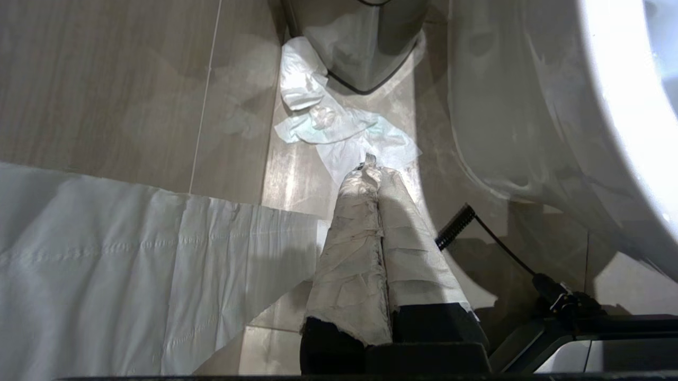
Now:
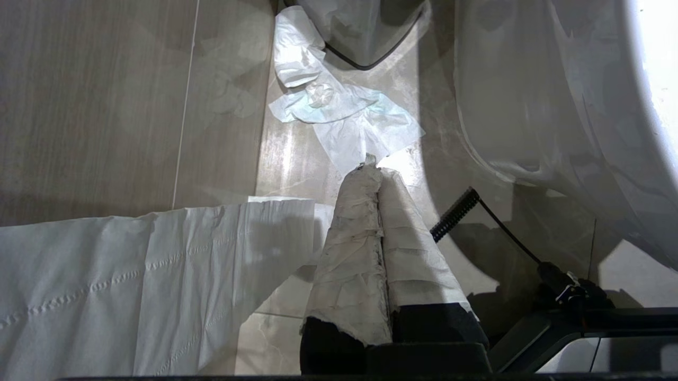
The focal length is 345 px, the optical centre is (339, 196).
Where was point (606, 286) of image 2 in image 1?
[603, 301]
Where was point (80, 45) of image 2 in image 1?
[120, 64]
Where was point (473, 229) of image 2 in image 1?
[470, 244]
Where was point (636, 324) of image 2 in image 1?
[627, 328]
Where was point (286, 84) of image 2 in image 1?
[291, 107]
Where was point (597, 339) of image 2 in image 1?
[589, 342]
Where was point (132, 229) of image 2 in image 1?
[172, 202]
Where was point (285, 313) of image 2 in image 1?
[286, 327]
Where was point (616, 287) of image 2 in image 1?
[613, 302]
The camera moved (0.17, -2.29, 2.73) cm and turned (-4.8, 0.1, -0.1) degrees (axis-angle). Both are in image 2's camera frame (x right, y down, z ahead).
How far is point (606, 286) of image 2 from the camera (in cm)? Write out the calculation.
Match in image 1: (603, 301)
Lens distortion: small
Without the rotation = (603, 301) rotated by (4.8, -0.1, 0.1) degrees = (596, 270)
Disparity in y = 270 - 286 = -16 px
Pixels from centre = 270 - 196 = 74 px
Depth = (focal length · move down - pixels from centre · move ahead) / disparity = (345 · (-2.29) - 74 · 2.73) / (-16) = (-790.05 - 202.02) / (-16) = -992.07 / (-16) = 62.0 cm
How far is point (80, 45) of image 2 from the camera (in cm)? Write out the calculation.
Match in image 1: (120, 64)
Lens distortion: small
Without the rotation = (120, 64) rotated by (4.8, -0.1, 0.1) degrees = (111, 29)
Disparity in x = 111 - 80 = 31 px
Pixels from centre = 111 - 339 = -228 px
Depth = (focal length · move right - pixels from centre · move ahead) / disparity = (345 · 0.17 - (-228) · 2.73) / 31 = (58.65 - (-622.44)) / 31 = 681.09 / 31 = 22.0 cm
